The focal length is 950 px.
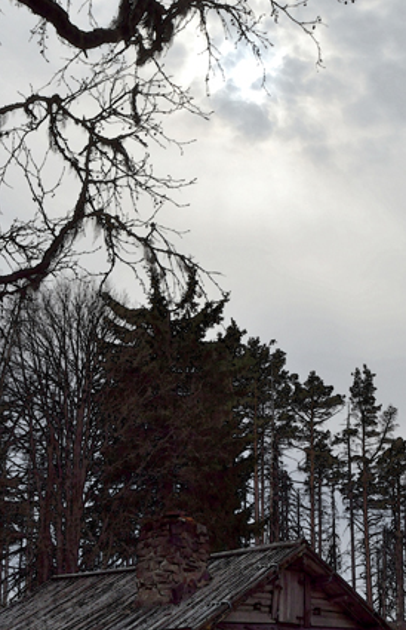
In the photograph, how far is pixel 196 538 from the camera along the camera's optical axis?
69.9 feet

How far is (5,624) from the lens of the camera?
73.6ft

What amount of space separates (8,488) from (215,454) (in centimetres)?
759

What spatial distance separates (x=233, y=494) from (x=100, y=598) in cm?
1382

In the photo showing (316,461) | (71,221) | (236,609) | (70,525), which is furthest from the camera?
(316,461)

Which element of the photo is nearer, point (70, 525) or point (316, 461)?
point (70, 525)

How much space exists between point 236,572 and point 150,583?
1.96m

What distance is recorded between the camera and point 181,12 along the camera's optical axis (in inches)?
340

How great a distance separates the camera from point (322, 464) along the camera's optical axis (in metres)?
47.3

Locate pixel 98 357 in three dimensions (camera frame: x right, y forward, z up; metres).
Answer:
(-3.71, 33.63, -1.54)

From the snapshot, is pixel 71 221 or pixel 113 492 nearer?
pixel 71 221

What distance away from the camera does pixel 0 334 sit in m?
8.45

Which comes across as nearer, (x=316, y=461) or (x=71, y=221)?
(x=71, y=221)

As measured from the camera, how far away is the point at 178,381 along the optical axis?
34.9 metres

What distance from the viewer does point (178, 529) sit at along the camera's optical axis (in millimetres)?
20896

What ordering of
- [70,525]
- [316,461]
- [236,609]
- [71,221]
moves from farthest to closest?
1. [316,461]
2. [70,525]
3. [236,609]
4. [71,221]

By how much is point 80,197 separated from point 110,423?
84.3 feet

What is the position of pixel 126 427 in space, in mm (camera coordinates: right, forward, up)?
(-2668, 32967, -3948)

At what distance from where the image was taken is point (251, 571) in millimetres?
20524

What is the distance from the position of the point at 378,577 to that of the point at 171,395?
28435 mm

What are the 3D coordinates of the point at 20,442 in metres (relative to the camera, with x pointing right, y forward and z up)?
(-6.76, 34.80, -4.72)

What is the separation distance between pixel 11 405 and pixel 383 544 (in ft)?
96.5

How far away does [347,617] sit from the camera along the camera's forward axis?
23243 mm
